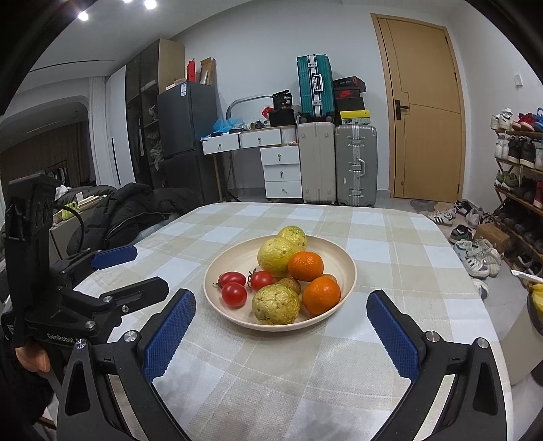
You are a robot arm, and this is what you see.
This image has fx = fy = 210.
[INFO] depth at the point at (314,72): 145 cm
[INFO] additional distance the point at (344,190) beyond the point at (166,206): 83 cm
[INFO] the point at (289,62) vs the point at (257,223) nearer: the point at (257,223)
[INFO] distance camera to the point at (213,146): 189 cm
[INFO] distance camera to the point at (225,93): 204 cm
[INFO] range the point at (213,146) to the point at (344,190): 134 cm
